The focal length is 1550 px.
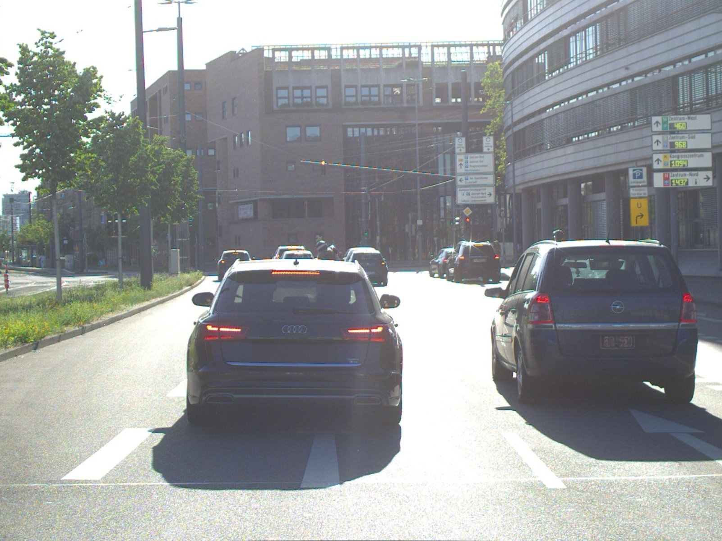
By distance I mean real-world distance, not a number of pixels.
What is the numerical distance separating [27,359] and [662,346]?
33.3 ft

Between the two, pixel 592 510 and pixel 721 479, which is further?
pixel 721 479

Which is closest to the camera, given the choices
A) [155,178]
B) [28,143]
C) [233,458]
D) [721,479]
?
[721,479]

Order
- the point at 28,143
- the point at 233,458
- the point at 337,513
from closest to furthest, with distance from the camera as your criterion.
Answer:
the point at 337,513 < the point at 233,458 < the point at 28,143

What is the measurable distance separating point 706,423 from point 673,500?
422 cm

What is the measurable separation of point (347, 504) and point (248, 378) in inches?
112

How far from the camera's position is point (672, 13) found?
56622 millimetres

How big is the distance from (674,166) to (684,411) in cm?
3283

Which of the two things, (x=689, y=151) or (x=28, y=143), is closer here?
(x=28, y=143)

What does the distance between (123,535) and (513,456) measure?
4.12 metres

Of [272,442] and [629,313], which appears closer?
[272,442]

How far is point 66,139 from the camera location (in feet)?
109

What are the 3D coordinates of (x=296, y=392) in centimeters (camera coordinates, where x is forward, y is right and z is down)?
(1202, -50, 94)

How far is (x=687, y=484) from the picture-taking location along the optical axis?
1026 centimetres

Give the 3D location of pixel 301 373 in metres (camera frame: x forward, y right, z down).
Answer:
(12.11, -0.47, 0.80)

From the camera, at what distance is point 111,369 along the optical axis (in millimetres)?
19883

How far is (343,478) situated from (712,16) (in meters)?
44.6

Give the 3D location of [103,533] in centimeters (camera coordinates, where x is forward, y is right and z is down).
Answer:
(841, -140, 142)

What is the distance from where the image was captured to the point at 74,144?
33373 mm

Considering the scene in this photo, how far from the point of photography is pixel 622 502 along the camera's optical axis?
9.52 m

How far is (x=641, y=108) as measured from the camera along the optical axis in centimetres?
6031

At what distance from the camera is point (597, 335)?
47.0 ft

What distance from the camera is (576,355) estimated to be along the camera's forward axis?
564 inches
